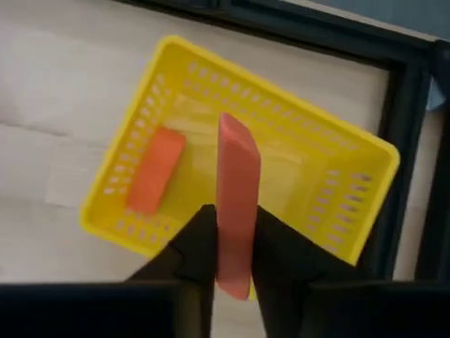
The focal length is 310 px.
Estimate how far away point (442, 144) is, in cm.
23.7
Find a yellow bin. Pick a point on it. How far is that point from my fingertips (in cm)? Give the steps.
Where the fingertips would meet: pixel (235, 220), depth ≈ 10.9 cm
Yellow bin: pixel (329, 164), depth ≈ 21.9 cm
Ahead = object depth − fingertip depth = 21.9 − 10.9 = 11.0 cm
Right of the fingertips ≈ 7.8 cm
Down from the fingertips ≈ -2.1 cm
Straight-line distance = √(ahead² + right² + down²) = √(11.0² + 7.8² + (-2.1)²) = 13.6 cm
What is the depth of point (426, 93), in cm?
22.1
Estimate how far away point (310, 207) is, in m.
0.224
